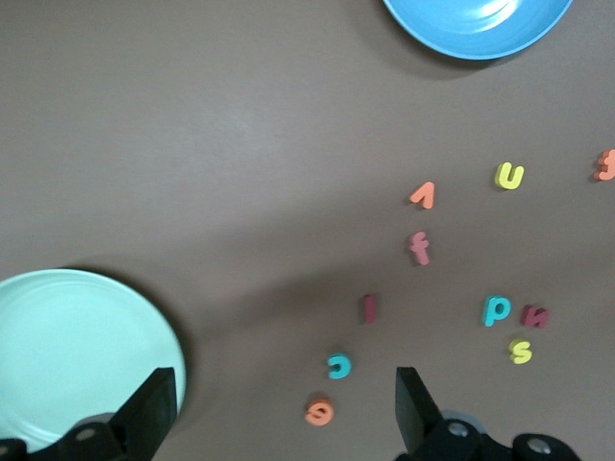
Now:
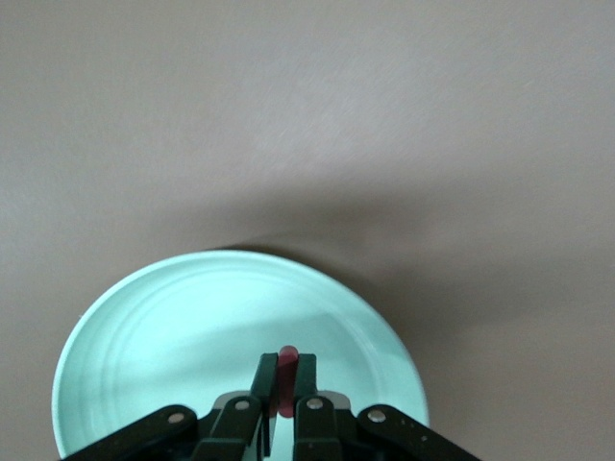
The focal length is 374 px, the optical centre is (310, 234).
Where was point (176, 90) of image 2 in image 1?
[17, 178]
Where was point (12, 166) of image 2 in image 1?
out of view
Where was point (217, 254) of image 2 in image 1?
[46, 272]
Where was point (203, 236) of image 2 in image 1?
[45, 262]
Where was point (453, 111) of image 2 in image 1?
[183, 180]
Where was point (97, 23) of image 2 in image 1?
out of view
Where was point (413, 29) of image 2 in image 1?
[153, 137]
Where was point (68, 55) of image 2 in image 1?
out of view
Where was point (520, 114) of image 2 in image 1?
[220, 179]
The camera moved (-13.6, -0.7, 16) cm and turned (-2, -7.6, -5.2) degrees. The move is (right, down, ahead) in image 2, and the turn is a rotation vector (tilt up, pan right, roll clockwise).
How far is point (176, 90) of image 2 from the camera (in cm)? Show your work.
In image 1: (17, 178)
Lens distortion: small
Without the rotation = (17, 178) rotated by (2, 7.6, 5.2) degrees = (94, 148)
Parallax in x = 94 - 176 = -82 px
Pixels from centre = 94 - 310 = -216 px
Depth = (focal length * move right - pixels from centre * move ahead) / parallax = (374 * (-13.6) - (-216) * 16) / (-82) = (-5086.4 - (-3456)) / (-82) = -1630.4 / (-82) = 19.9 cm
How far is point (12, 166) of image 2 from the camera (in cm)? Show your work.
In image 1: out of view, so can't triangulate
Depth ≈ 20.0 cm
